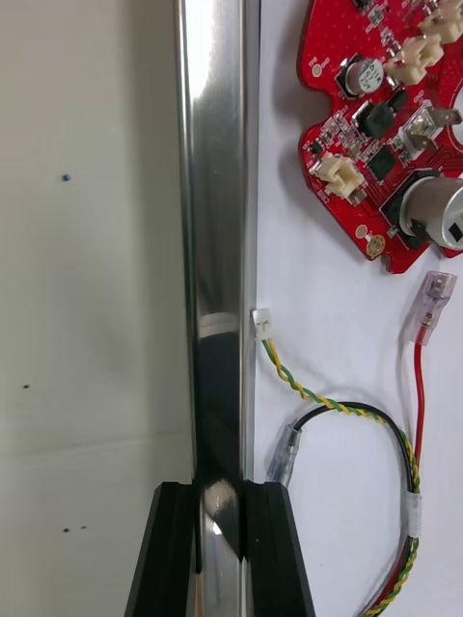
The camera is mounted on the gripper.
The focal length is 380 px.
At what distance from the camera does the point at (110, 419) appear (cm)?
13.0 cm
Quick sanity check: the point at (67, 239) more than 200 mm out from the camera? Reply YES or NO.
NO
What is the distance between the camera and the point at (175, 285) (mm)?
118 mm
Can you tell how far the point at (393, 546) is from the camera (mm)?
173 mm
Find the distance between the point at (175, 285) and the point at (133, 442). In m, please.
0.059 m
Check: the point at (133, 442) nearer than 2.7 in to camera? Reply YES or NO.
NO
